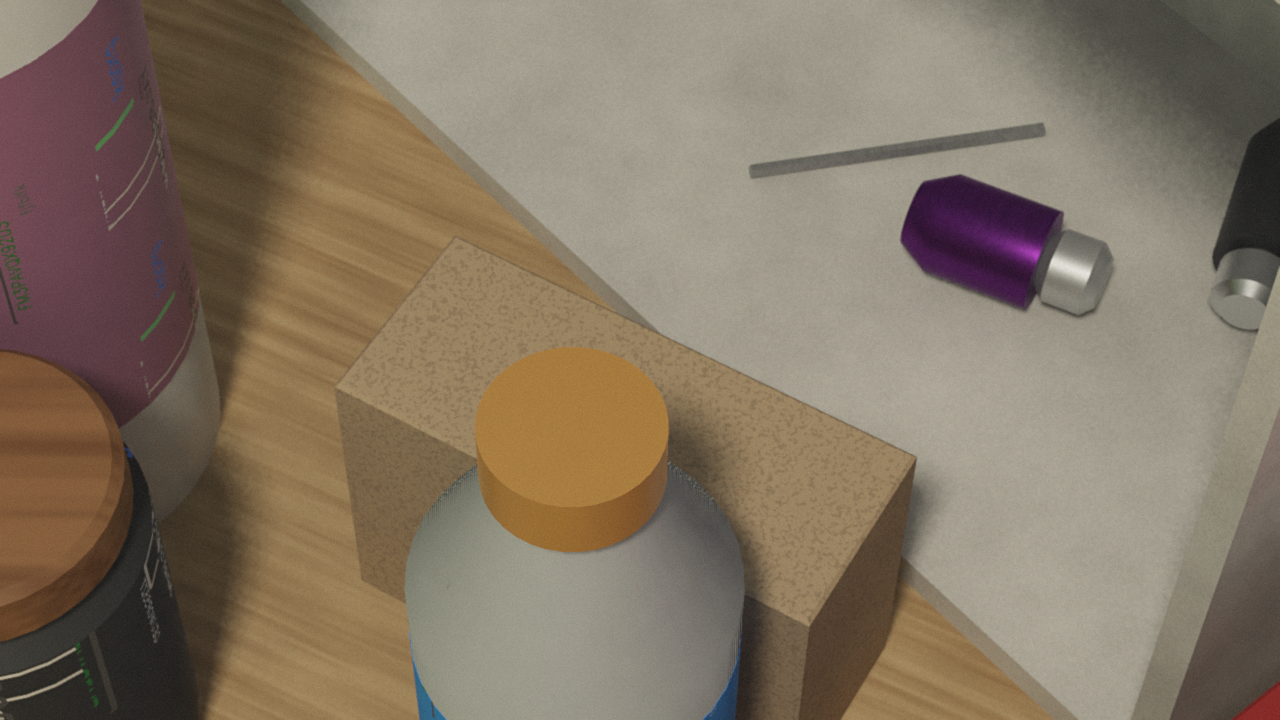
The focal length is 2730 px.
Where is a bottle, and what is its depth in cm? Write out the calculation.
Position in the image: (574, 561)
Opposite edges: (416, 533), (733, 533)
Apparent size = 733 − 416 = 317 px
Real size ≈ 5.3 cm
Distance = focal length × real size / apparent size = 2730 × 5.3 / 317 = 45.6 cm
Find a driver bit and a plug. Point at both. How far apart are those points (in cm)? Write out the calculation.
Driver bit: at (896, 150), depth ≈ 63.8 cm
Plug: at (1003, 245), depth ≈ 59.9 cm
Offset across the image ≈ 3.1 cm
Depth offset = 63.8 − 59.9 = 3.9 cm
Straight-line distance = √(offset across the image² + depth offset²) = √(3.1² + 3.9²) = 5.0 cm
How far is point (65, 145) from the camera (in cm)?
48.6
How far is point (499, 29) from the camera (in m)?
0.663
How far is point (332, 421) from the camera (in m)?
0.605
